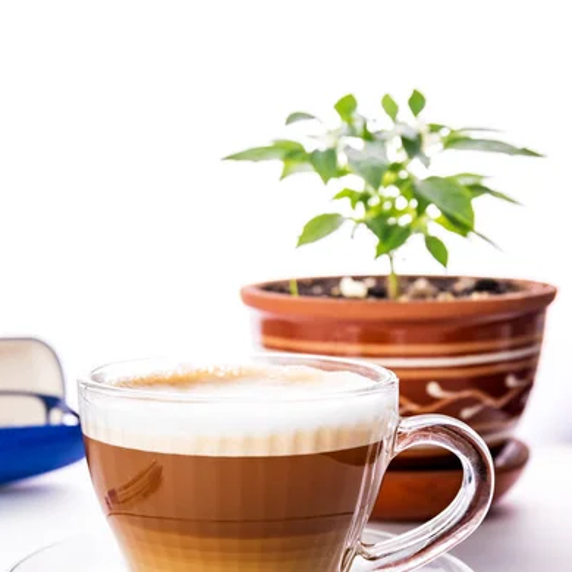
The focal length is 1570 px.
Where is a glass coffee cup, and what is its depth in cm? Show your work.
Location: (258, 492)
Edge pixels: (94, 486), (490, 495)
Apparent size = √((490 - 94)² + (495 - 486)²) = 396 px
Physical size ≈ 12.0 cm
Distance = focal length · physical size / apparent size = 1570 · 12.0 / 396 = 47.6 cm
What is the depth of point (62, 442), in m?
0.657
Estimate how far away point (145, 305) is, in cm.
79.8
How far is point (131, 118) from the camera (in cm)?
78.2
